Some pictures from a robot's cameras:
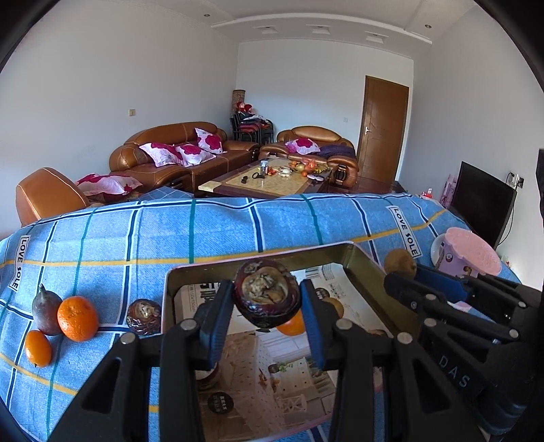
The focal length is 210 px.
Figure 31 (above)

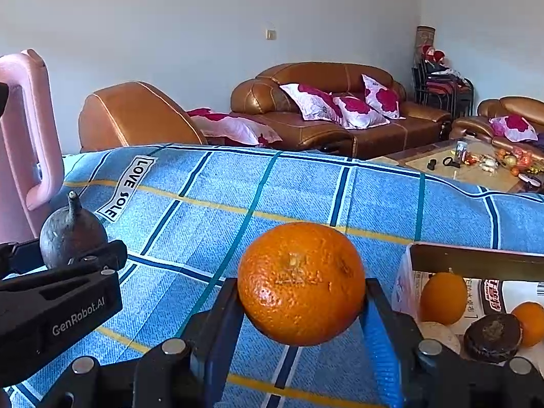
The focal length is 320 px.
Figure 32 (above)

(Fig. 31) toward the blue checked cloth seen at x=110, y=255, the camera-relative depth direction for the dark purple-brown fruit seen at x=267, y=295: farther
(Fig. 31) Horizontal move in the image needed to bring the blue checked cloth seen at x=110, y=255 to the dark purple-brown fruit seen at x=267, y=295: right.
